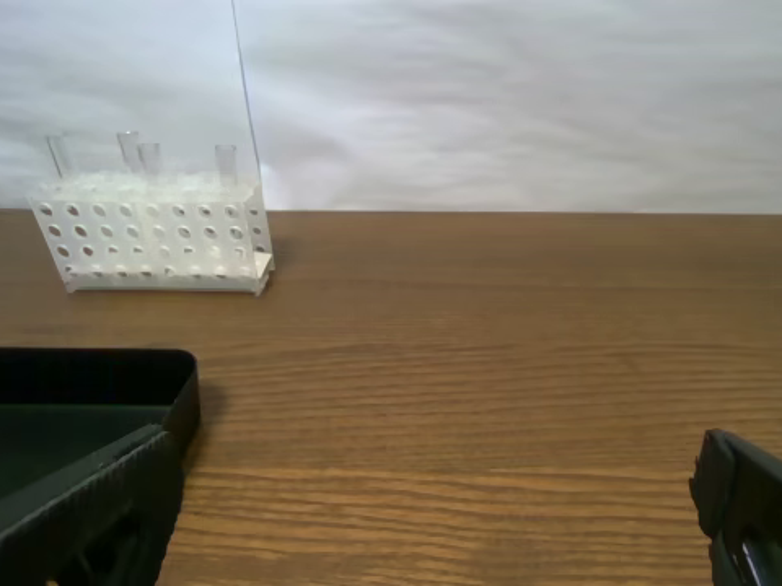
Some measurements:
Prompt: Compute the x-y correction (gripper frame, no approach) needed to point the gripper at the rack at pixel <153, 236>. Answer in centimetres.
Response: Left 24.9 cm; down 9.7 cm.

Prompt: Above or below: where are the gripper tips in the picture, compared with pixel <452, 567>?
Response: Above.

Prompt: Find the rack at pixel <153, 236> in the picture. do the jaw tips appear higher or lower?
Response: Lower.

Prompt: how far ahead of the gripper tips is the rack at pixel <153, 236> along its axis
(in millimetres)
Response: 350 mm.

